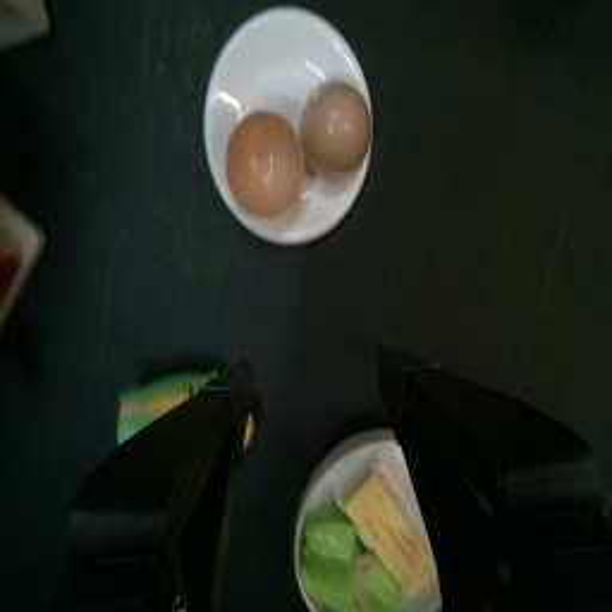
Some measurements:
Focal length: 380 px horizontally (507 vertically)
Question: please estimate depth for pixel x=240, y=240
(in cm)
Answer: Approximately 28.2 centimetres.

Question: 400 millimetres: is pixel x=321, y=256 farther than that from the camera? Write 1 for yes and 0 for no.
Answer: 0

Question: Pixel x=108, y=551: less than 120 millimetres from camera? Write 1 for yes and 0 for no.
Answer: 1

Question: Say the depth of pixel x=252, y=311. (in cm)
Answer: I'd estimate 29.2 centimetres.

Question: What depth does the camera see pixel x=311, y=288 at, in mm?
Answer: Around 291 millimetres.

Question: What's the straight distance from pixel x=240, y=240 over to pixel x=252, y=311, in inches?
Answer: They're about 1.7 inches apart.

